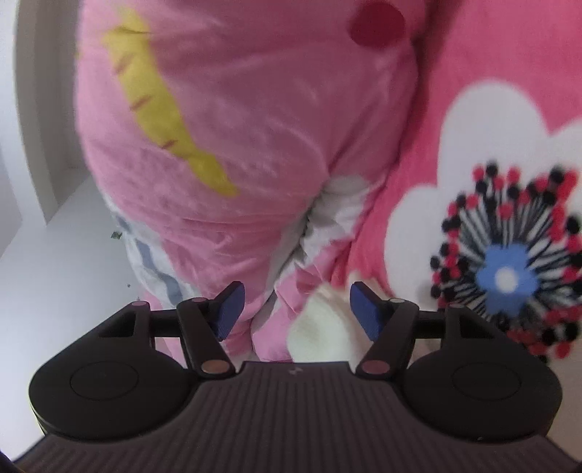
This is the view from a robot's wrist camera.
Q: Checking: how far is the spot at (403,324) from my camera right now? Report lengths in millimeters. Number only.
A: 77
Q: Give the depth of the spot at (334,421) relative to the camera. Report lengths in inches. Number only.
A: 1.6
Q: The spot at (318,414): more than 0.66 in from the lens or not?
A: yes
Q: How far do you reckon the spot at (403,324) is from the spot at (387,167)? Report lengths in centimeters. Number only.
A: 18.7
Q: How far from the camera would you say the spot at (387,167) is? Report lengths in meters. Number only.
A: 0.235
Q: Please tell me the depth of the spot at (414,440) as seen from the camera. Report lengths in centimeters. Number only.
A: 3.3
